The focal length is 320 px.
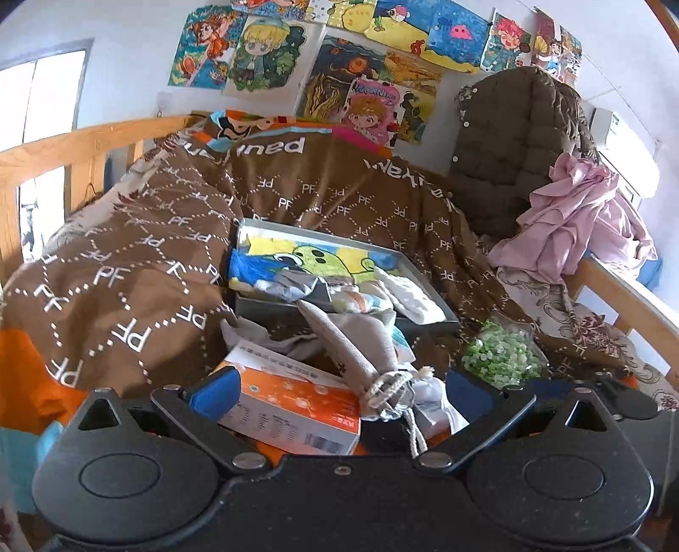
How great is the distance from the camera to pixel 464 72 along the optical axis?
1.037 metres

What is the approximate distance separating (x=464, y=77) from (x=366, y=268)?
1.093 m

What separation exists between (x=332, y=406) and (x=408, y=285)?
27.5 cm

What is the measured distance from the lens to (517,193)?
823 mm

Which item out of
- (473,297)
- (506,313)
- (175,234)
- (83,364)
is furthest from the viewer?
(473,297)

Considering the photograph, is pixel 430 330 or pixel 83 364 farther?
pixel 430 330

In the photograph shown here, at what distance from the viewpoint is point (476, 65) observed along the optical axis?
102.1 centimetres

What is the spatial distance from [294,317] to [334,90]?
1059mm

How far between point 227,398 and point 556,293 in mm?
762

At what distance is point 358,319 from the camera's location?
0.350m

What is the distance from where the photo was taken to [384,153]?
89.1 cm

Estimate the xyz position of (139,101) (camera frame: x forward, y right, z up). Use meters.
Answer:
(0.926, -0.839, 0.789)

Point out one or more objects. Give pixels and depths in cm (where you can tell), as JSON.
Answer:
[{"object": "orange-and-white box", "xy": [293, 399], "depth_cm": 24.1}, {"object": "cartoon cloth", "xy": [314, 259], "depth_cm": 59.2}, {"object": "grey tray", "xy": [263, 227], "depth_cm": 57.7}, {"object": "brown jacket", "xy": [513, 145], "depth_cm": 83.3}, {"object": "beige drawstring pouch", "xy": [360, 344]}, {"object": "white cloth", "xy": [413, 293], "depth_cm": 46.6}]

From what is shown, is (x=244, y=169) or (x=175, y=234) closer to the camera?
(x=175, y=234)

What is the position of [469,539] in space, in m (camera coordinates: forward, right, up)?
(0.037, 0.021, -0.040)

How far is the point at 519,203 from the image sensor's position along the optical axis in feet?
2.720

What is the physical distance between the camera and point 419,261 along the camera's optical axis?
0.687 m

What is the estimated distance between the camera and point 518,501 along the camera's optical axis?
4.3 centimetres
